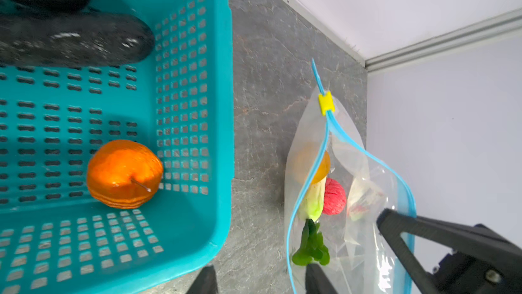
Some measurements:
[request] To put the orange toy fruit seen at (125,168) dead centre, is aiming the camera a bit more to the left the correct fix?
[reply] Yes
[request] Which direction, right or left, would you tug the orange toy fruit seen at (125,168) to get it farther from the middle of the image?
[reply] Left
